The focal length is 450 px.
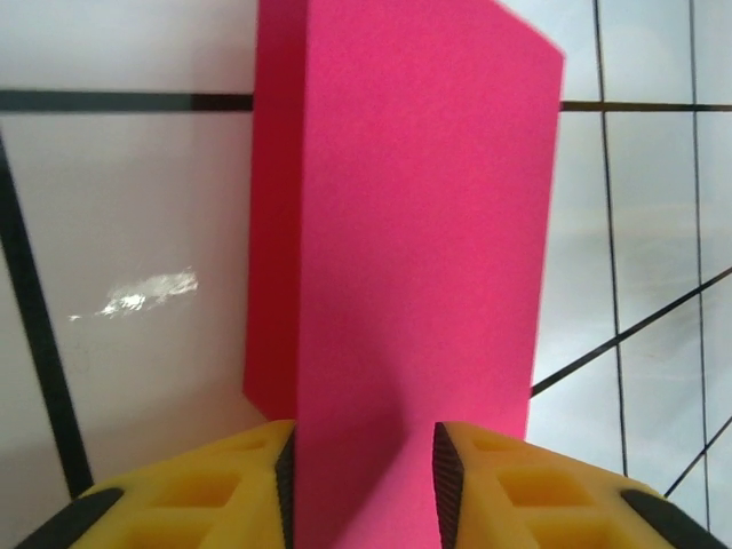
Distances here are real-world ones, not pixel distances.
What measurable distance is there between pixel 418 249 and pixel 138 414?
0.063 metres

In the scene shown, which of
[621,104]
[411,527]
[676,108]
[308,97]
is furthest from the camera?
[676,108]

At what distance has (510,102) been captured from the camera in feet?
0.377

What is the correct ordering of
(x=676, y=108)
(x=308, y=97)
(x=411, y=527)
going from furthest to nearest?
(x=676, y=108)
(x=411, y=527)
(x=308, y=97)

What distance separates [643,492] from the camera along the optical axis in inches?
2.45

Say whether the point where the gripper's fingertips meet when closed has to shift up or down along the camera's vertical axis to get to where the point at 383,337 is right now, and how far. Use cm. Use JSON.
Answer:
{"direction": "up", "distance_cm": 2.2}

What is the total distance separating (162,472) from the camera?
68 mm

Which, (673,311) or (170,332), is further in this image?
(673,311)

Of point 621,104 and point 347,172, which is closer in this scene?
point 347,172

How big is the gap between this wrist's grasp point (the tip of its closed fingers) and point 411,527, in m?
0.022

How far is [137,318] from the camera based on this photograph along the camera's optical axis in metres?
0.086

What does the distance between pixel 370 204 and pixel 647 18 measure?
0.205 meters

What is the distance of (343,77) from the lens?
0.080 m

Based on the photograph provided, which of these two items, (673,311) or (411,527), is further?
(673,311)

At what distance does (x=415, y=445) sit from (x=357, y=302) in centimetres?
3.7

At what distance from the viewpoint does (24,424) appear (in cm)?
7.6

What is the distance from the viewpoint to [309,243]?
0.249ft

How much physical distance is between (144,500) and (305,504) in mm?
28

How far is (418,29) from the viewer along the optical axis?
9.1 cm

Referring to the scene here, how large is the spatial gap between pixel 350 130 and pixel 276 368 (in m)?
0.046

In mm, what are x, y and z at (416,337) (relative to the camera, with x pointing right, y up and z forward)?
(11, -13, 94)

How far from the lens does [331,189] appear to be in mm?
78

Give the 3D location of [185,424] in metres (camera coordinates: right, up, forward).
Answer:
(-0.036, -0.030, 0.092)

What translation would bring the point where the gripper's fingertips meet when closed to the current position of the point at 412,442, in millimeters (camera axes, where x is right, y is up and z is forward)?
(9, -1, 2)

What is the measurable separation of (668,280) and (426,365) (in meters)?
0.195

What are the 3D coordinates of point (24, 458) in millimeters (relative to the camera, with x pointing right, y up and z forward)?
(-58, -31, 76)

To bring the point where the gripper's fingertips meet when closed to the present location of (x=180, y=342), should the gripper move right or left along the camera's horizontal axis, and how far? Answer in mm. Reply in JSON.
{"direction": "left", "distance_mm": 38}
